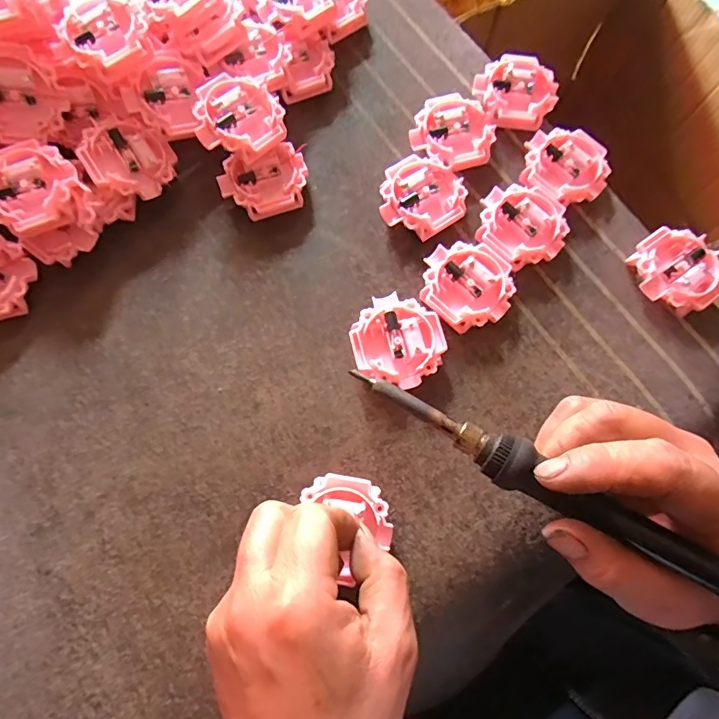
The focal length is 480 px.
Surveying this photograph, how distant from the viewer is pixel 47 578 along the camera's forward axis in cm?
25.3

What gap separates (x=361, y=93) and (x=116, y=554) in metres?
0.331

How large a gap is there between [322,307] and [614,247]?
19.1cm

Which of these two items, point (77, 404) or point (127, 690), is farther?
point (77, 404)

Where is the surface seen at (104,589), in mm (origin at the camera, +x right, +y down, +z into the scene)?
(-134, 121, 251)

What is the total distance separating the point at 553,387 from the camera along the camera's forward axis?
280mm

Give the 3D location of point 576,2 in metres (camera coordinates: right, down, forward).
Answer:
(0.324, -0.532, 0.715)

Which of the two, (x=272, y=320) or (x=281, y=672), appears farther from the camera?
(x=272, y=320)

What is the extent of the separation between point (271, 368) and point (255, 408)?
0.083ft

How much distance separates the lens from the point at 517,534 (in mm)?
259

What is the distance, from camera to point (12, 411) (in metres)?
0.279

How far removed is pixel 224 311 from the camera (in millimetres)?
292

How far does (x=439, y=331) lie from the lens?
277mm

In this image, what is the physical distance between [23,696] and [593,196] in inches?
16.67

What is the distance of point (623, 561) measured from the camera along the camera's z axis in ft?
0.611

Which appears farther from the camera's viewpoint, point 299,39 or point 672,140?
point 672,140

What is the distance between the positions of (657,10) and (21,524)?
878 millimetres

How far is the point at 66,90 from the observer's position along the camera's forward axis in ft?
0.954

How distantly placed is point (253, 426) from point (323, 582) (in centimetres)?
10.9

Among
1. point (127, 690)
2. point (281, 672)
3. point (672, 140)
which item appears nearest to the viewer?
point (281, 672)

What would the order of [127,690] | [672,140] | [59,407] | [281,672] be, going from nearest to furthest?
[281,672] → [127,690] → [59,407] → [672,140]

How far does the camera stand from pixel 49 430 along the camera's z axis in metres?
0.274

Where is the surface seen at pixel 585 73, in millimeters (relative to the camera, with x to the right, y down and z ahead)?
(359, -454, 761)
